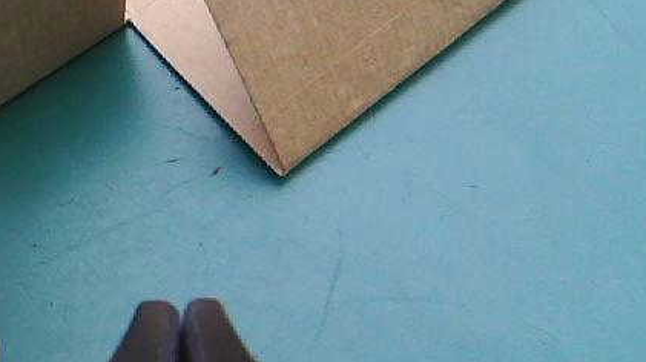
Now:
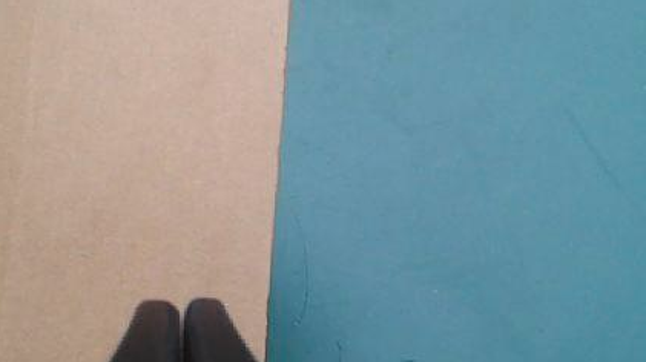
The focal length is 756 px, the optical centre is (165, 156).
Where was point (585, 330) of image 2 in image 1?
[634, 158]
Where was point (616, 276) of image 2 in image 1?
out of view
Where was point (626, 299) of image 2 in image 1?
out of view
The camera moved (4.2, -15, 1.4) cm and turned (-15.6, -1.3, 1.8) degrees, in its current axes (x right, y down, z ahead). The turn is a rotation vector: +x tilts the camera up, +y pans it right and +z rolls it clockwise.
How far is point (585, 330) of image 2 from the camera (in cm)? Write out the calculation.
In image 1: (634, 158)
Lens distortion: small
With the camera's turn undone = (634, 158) rotated by (15.6, 1.3, -1.8) degrees = (674, -71)
Disparity in y = -71 - 330 = -401 px
Pixels from centre = -71 - 156 = -227 px
Depth = (focal length * move down - pixels from centre * move ahead) / disparity = (756 * (-15) - (-227) * 1.4) / (-401) = (-11340 - (-317.8)) / (-401) = -11022.2 / (-401) = 27.5 cm
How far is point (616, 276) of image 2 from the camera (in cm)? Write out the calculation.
In image 1: out of view, so can't triangulate
Depth by eye ~ 27.8 cm
